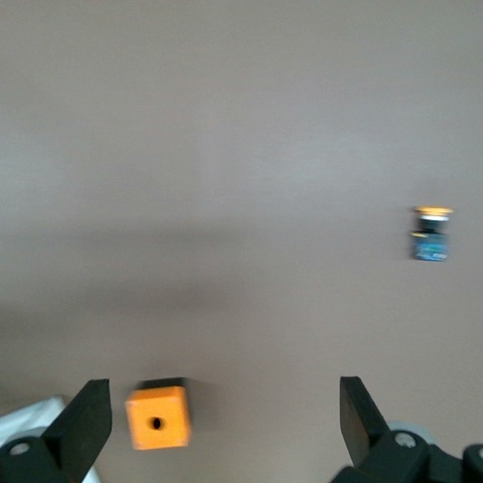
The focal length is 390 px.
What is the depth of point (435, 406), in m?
0.613
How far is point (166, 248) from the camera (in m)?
0.592
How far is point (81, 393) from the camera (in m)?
0.144
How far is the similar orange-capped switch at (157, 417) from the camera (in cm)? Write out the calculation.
Real size ≈ 9.7 cm
Edge pixels: (154, 380), (161, 447)
Apparent size = √((161 − 154)² + (447 − 380)²) = 67 px
Distance from the camera = focal length × real size / apparent size = 390 × 9.7 / 67 = 56.5 cm
